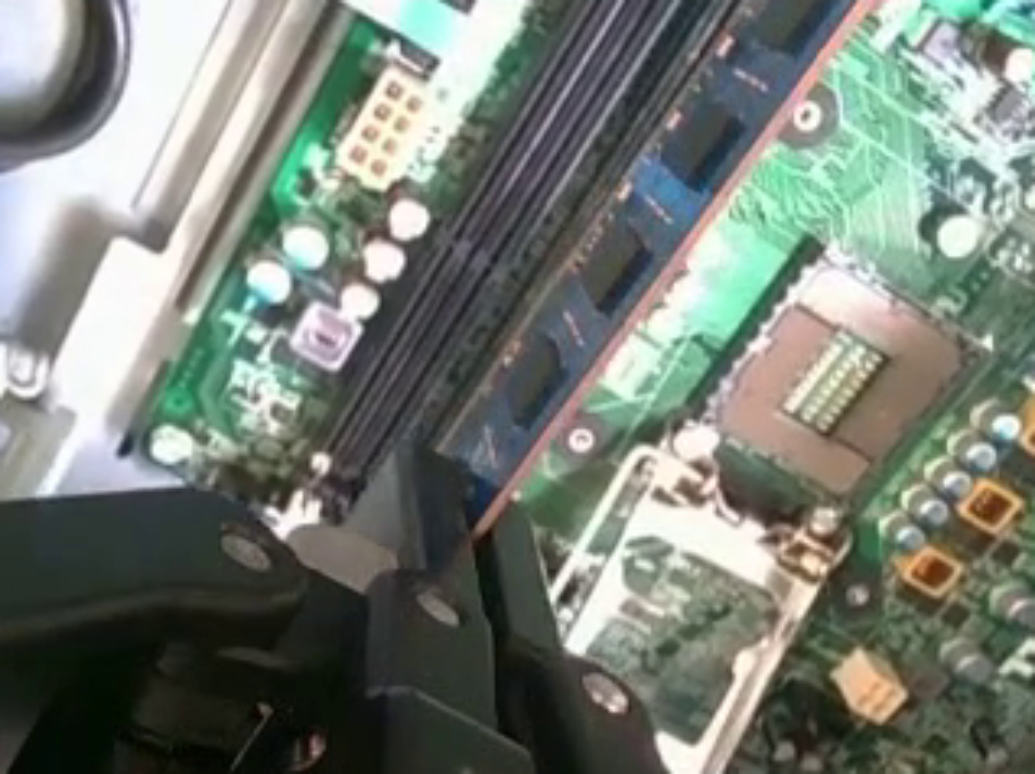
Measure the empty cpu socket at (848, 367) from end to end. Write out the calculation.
Real span: about 3.9 cm
Opposite edges: (778, 461), (900, 300)
Span in the image = sqrt((900 - 778)^2 + (461 - 300)^2) = 202 px
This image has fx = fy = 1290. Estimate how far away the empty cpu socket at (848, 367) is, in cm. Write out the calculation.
Distance = focal length * real span / span in the image = 1290 * 3.9 / 202 = 24.9 cm
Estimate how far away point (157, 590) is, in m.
0.100
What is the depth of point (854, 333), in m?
0.256
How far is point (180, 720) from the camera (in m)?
0.109
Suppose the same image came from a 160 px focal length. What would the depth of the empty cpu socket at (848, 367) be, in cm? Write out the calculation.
Distance = focal length * real span / span in the image = 160 * 3.9 / 202 = 3.1 cm
